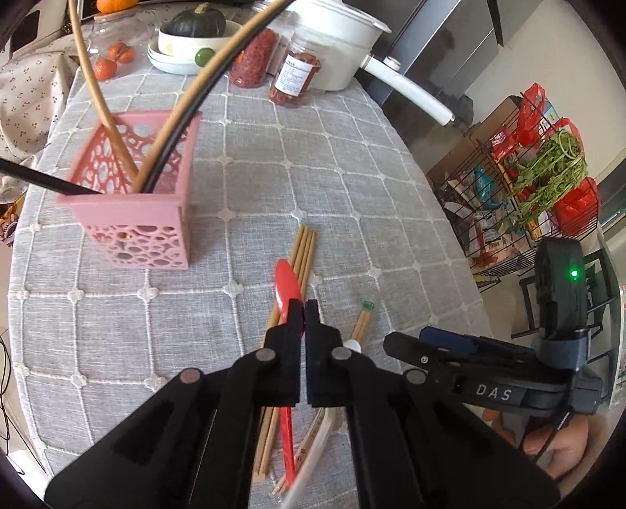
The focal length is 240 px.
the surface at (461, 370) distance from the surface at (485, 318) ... 279 mm
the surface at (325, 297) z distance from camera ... 213 mm
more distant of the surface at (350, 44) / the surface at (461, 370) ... The surface at (350, 44)
